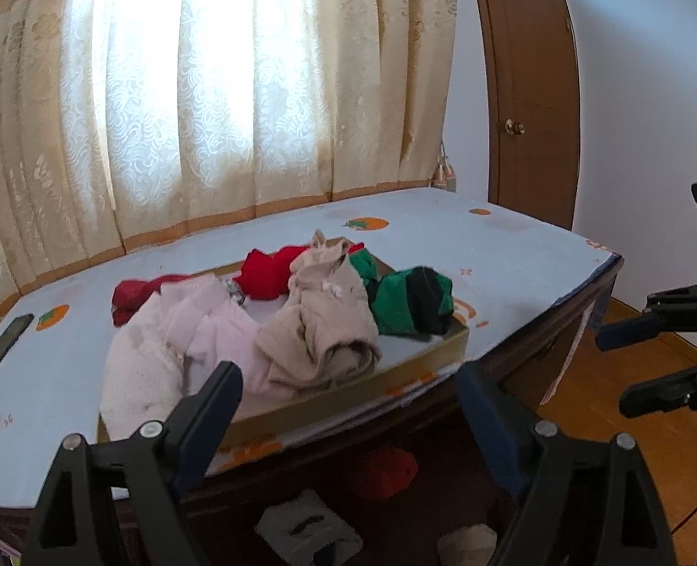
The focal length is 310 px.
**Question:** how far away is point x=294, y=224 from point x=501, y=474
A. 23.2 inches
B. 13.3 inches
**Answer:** A.

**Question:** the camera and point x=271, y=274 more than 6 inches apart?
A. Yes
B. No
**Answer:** A.

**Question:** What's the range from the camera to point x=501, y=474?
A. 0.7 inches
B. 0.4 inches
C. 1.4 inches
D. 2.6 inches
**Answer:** D.

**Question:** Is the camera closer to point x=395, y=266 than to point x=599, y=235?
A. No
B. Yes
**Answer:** B.

